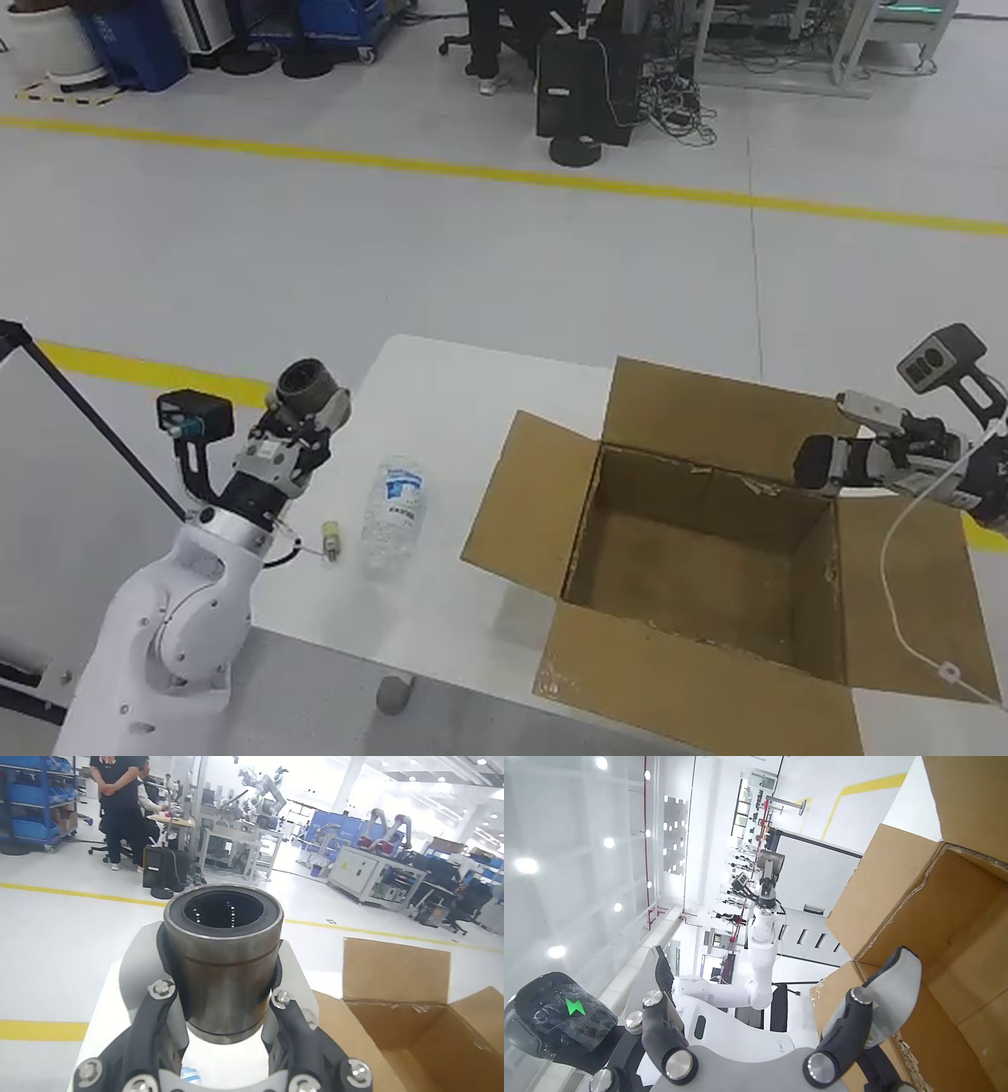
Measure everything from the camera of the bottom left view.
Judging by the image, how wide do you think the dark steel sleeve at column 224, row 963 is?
Approximately 2.0 in.
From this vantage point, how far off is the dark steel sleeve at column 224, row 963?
Approximately 3.5 in.
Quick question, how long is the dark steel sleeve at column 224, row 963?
Approximately 3.2 in.
